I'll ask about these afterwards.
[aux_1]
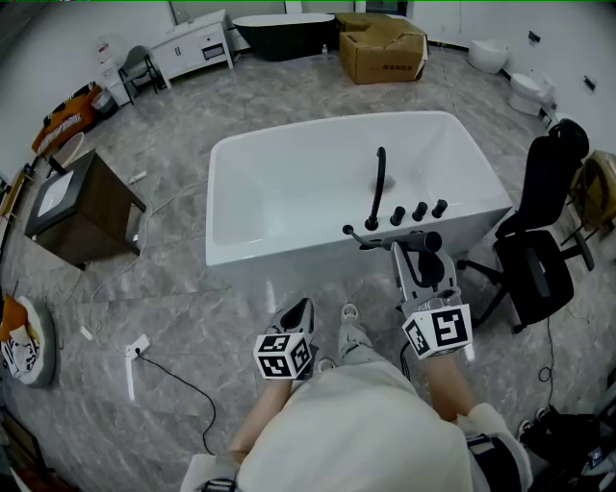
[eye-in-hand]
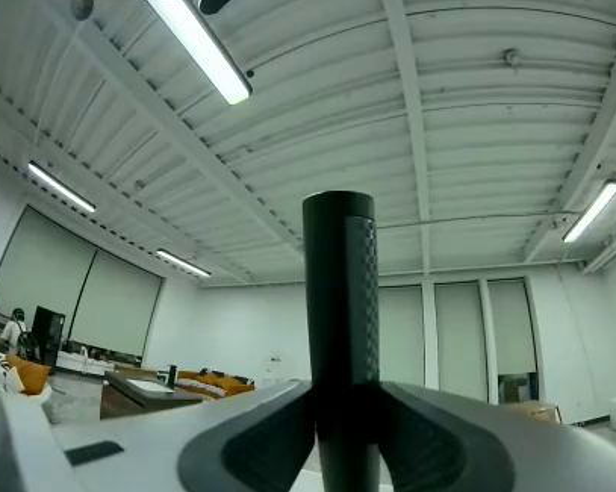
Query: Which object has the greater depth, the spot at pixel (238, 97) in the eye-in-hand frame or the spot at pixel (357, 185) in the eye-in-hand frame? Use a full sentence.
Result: Of the two, the spot at pixel (238, 97) in the eye-in-hand frame and the spot at pixel (357, 185) in the eye-in-hand frame, the farther is the spot at pixel (357, 185) in the eye-in-hand frame.
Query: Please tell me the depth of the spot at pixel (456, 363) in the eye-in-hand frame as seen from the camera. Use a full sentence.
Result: From the lens, the spot at pixel (456, 363) in the eye-in-hand frame is about 2.86 meters away.
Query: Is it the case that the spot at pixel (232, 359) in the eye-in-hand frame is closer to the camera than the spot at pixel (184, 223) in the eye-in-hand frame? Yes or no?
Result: no
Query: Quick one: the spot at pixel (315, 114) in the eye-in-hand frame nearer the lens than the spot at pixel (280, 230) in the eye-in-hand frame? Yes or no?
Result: yes
